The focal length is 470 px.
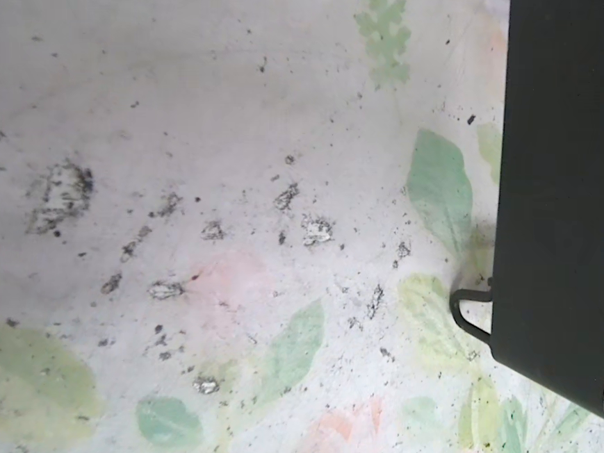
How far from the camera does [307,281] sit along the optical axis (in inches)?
6.56

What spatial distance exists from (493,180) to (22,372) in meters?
0.167

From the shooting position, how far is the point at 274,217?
0.158 meters

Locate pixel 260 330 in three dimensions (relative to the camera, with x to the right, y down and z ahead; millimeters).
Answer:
(-12, 32, 163)

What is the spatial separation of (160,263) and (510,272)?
11.3 centimetres

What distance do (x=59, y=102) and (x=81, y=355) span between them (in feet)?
0.202

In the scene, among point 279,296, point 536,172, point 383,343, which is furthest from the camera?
point 383,343

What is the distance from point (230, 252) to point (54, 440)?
63 millimetres

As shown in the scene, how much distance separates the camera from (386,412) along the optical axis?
0.190 metres

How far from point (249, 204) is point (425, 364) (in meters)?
0.099

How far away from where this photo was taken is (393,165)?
0.171 metres

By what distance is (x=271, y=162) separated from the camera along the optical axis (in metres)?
0.155

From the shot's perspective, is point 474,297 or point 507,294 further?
point 474,297

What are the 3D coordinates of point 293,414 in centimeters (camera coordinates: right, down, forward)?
(-0.1, 6.2, 17.4)

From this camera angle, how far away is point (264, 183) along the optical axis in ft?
0.509

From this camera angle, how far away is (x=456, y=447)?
8.31 inches

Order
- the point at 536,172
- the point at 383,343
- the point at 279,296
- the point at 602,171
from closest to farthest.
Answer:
the point at 602,171 < the point at 536,172 < the point at 279,296 < the point at 383,343

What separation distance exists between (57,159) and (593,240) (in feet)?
0.477

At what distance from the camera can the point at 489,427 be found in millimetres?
218

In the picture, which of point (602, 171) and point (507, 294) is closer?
point (602, 171)

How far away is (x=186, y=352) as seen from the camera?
0.512 feet

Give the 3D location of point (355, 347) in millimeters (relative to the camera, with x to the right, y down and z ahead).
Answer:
(21, 43, 179)

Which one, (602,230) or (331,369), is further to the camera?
(331,369)
